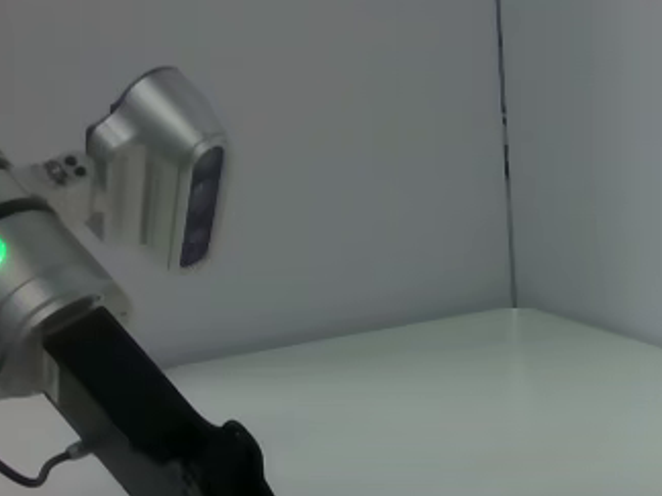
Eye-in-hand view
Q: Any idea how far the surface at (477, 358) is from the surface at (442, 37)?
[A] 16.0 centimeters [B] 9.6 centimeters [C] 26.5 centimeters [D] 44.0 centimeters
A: C
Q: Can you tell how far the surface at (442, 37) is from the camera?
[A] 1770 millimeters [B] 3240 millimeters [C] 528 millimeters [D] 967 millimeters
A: D
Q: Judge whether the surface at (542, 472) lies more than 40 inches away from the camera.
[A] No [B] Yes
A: A
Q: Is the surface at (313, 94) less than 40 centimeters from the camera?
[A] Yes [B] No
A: B
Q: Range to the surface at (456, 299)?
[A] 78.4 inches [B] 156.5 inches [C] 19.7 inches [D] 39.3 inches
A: D
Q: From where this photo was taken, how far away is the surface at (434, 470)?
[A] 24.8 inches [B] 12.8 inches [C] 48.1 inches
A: A
